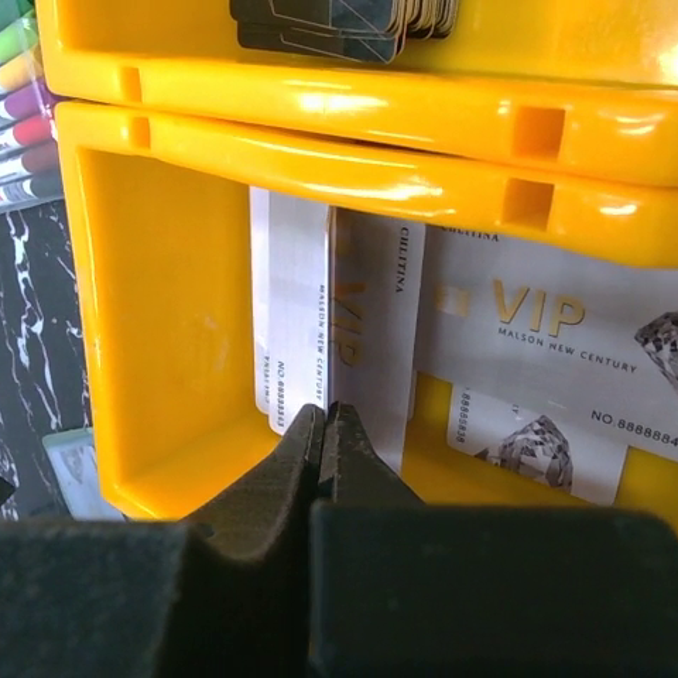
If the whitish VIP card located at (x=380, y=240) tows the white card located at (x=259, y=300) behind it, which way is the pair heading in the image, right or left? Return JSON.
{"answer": "right"}
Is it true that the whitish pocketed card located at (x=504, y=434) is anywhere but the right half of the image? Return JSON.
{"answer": "no"}
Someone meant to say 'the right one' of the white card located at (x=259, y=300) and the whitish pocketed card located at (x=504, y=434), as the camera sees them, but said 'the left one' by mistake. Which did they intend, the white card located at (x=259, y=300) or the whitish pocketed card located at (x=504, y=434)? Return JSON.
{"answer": "the whitish pocketed card"}
